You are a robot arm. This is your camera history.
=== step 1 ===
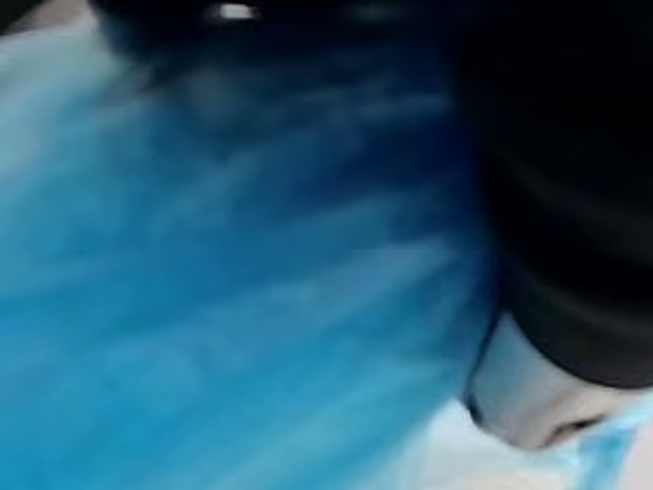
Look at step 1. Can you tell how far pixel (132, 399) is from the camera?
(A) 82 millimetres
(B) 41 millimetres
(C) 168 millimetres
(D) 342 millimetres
A

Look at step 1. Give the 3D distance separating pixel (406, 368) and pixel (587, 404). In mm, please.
26 millimetres

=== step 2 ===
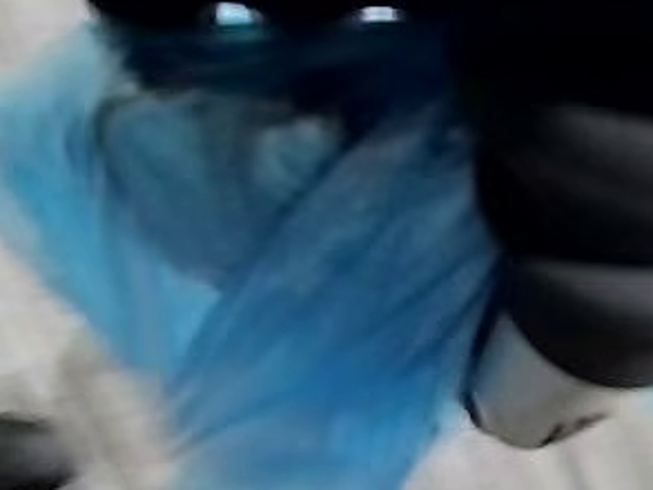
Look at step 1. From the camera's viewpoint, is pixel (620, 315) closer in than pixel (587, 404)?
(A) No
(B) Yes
B

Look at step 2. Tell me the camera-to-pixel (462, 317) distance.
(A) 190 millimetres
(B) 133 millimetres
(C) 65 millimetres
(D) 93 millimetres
D

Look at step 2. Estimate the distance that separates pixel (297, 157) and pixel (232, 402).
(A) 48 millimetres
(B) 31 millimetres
A

